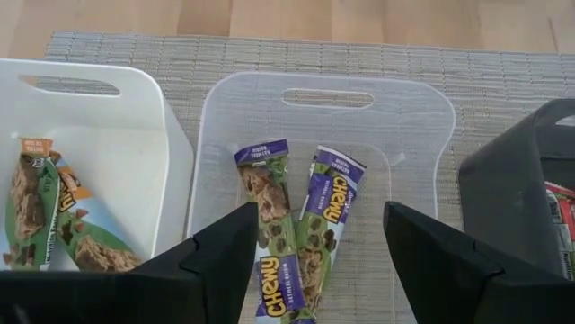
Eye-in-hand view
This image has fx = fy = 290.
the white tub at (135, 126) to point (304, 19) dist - 17.6 centimeters
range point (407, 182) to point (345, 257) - 7.8 centimeters
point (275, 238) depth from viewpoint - 18.7 centimeters
